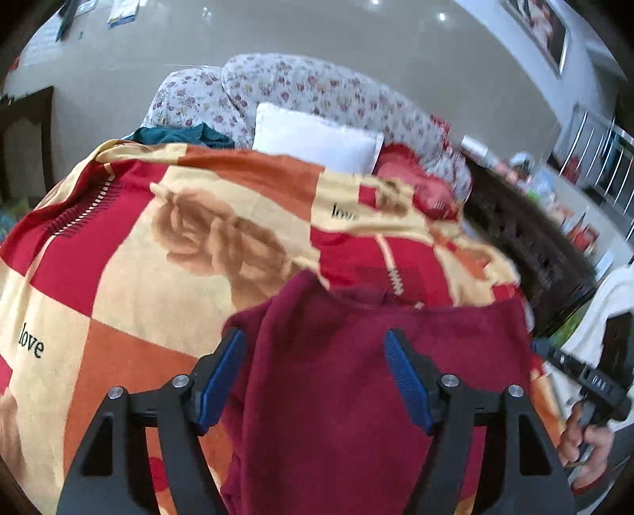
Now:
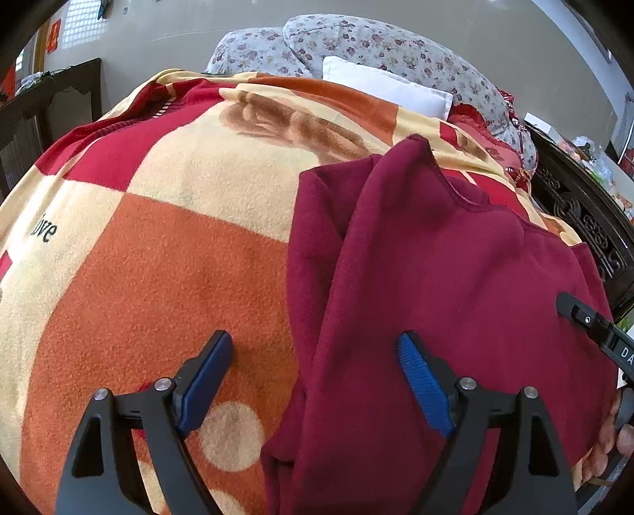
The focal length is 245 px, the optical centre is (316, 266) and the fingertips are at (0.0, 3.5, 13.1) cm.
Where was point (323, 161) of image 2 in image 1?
[234, 290]
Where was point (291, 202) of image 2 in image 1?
[212, 335]
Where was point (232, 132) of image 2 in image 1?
[163, 253]
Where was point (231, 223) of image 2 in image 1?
[175, 350]
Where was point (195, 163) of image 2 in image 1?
[139, 299]
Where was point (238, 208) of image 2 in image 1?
[178, 338]
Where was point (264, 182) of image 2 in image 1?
[191, 316]
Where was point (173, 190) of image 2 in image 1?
[128, 322]
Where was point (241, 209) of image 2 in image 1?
[180, 339]
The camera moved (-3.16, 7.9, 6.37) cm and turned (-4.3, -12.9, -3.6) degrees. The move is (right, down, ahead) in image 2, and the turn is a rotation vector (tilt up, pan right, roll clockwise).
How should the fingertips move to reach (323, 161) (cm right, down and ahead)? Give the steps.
Same point in image 1: (234, 290)
Lens distortion: too large to triangulate
Estimated depth ≈ 17.0 cm
Right of the camera ≈ 0.6 cm
Down from the camera ≈ -7.8 cm
From the fingertips = (right, down, depth) - fingertips = (0.6, -7.8, 17.0) - (0.0, 3.5, 13.1) = (0.6, -11.3, 3.9) cm
Between the fingers? no
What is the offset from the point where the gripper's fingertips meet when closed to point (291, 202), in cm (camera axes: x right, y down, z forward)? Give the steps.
Same point in image 1: (212, 335)
Lens distortion: too large to triangulate
Estimated depth ≈ 15.0 cm
Right of the camera ≈ -1.6 cm
Down from the camera ≈ -4.1 cm
From the fingertips = (right, down, depth) - fingertips = (-1.6, -4.1, 15.0) - (0.0, 3.5, 13.1) = (-1.6, -7.6, 1.9) cm
Between the fingers? no
